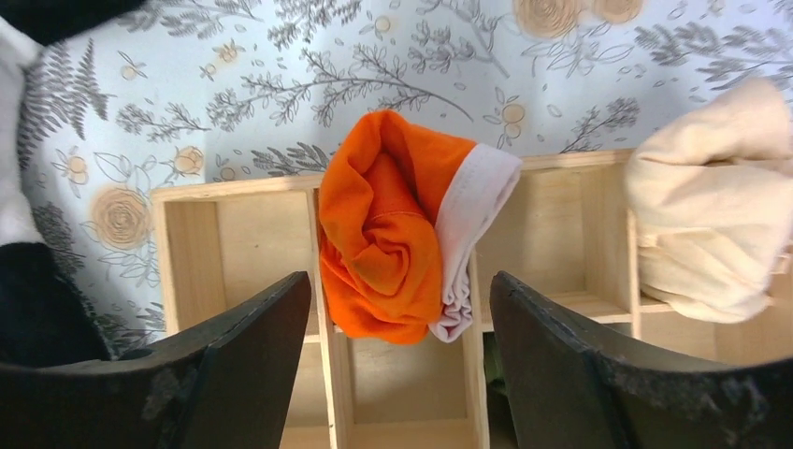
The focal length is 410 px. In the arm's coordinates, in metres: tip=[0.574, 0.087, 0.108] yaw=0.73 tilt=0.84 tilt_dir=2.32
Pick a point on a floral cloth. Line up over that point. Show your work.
Floral cloth: pixel (216, 91)
Where the gripper would land: (398, 278)
Offset right in the image ≈ -0.115 m
Offset up in the image ≈ 0.100 m
Image right, in the arm's axes = (cos(yaw), sin(yaw)) = (cos(0.73), sin(0.73)) = (0.745, 0.667)
Image up, in the arm's axes = (-sin(yaw), cos(yaw)) = (-0.667, 0.745)
Move = offset right × image right + offset up × image up = -0.115 × (0.745, 0.667) + 0.100 × (-0.667, 0.745) = (-0.152, -0.002) m
Target = tip + move = (0.574, 0.087) + (-0.152, -0.002) = (0.422, 0.085) m
Distance to move = √((-0.152)² + (-0.002)²) = 0.152 m
Lined up to begin with (within 0.02 m)? 0.152 ≥ 0.02, so no
